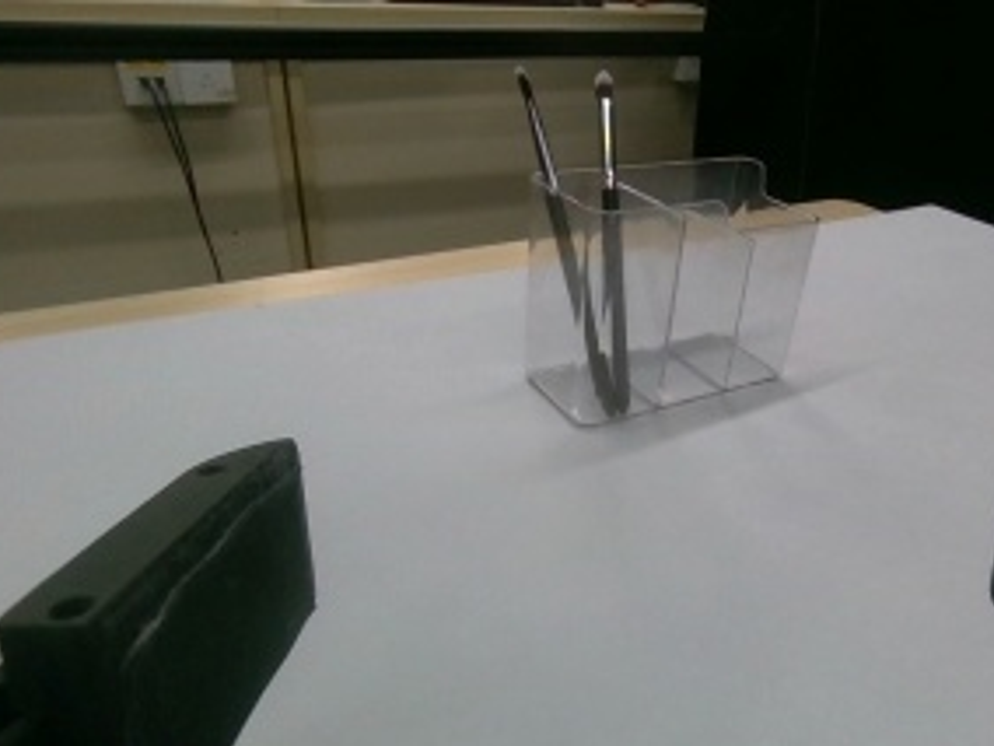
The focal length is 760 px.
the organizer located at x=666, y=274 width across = 13 cm
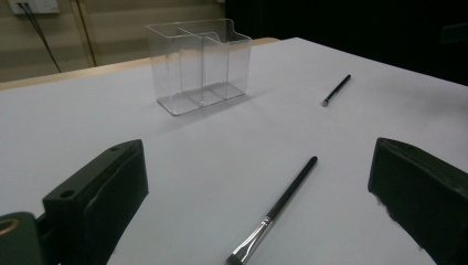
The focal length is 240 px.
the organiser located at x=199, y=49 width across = 13 cm
